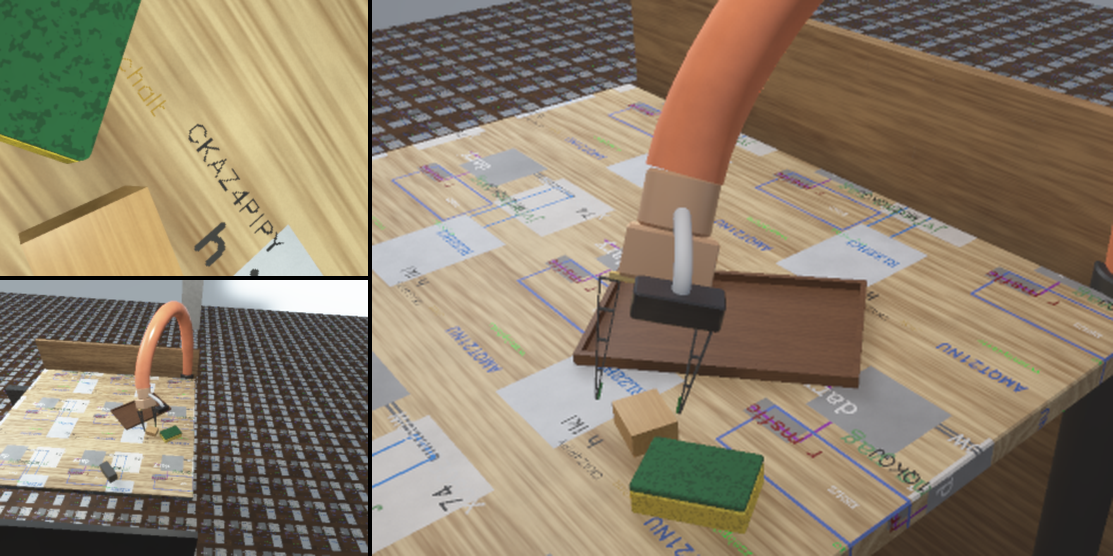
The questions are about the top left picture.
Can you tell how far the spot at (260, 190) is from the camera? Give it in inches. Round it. 6 inches
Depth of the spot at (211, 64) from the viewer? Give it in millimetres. 160 millimetres
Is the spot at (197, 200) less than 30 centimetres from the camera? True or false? True
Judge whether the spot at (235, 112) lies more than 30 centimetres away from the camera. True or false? False
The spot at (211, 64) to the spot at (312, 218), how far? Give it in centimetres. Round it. 7 centimetres
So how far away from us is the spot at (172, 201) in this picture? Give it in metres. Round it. 0.15 metres
